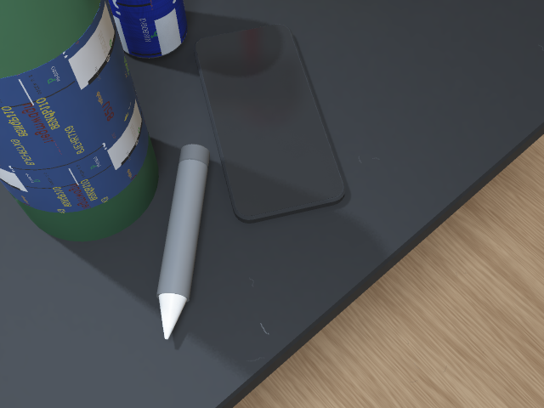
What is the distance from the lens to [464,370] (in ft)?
3.359

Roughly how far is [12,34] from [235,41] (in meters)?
0.233

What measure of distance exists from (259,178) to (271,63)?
0.093 m

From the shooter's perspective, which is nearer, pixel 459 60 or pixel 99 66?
pixel 99 66

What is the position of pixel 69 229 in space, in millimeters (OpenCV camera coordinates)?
(-119, 15, 361)

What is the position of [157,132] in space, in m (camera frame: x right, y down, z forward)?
(-0.077, -0.048, 0.413)

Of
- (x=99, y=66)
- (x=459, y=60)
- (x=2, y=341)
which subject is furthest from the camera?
(x=459, y=60)

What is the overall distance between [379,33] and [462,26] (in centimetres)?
6.3

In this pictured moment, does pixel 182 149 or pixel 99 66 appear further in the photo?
pixel 182 149

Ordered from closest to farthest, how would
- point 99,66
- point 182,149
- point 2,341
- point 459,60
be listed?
point 99,66
point 2,341
point 182,149
point 459,60

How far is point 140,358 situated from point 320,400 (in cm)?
71.1

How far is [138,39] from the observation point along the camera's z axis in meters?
0.420

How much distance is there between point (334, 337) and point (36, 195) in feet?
2.603

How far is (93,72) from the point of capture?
0.879ft

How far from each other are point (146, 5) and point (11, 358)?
22.8cm

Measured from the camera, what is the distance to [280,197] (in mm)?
382

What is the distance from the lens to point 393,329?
41.50 inches

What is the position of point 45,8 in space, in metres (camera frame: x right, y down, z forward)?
(-0.083, -0.071, 0.225)

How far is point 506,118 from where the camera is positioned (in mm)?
421

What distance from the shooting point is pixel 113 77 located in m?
0.286

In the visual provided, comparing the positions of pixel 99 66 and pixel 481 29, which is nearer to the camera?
pixel 99 66

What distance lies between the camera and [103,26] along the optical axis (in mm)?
264

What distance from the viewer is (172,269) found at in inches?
13.74
